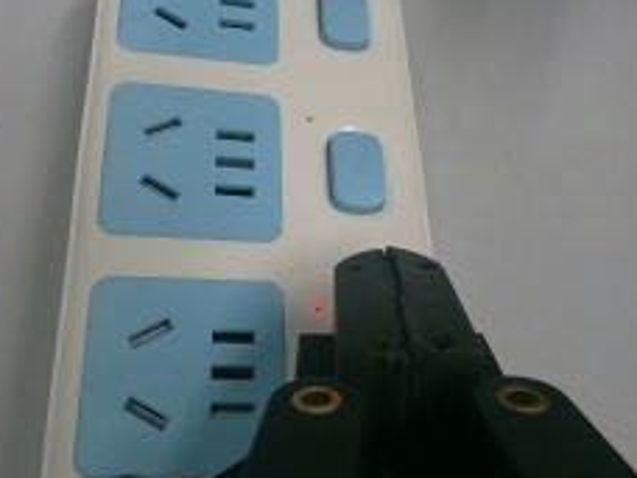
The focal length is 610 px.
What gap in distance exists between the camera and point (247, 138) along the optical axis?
0.419 feet

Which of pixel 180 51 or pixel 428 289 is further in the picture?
pixel 180 51

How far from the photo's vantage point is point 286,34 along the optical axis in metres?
0.139

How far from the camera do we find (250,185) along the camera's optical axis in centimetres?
12.1

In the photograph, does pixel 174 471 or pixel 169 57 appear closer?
pixel 174 471

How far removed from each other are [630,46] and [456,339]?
0.576 ft

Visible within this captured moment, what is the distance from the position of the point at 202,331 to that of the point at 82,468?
0.095 feet

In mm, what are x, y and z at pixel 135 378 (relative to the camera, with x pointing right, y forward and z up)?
(-31, 102, -24)

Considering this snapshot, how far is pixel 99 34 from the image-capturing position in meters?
0.130

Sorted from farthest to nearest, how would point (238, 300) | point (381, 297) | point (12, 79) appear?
point (12, 79) → point (238, 300) → point (381, 297)

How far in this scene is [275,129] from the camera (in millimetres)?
128

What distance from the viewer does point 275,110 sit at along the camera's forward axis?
0.426 ft

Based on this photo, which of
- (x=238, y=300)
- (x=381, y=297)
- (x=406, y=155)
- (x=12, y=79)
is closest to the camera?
(x=381, y=297)

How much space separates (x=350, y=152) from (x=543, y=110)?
0.089m

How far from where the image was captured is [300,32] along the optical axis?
14.0 centimetres

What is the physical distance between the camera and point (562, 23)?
205 mm

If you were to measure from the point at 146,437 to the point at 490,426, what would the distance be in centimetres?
5.9

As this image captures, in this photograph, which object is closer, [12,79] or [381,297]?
[381,297]

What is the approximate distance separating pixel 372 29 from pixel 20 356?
4.26 inches

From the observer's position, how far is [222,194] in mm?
122

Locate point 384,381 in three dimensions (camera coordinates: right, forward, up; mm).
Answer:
(8, 76, -18)

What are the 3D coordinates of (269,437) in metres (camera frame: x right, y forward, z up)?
(-0.005, 0.064, -0.021)

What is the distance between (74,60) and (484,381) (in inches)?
5.39
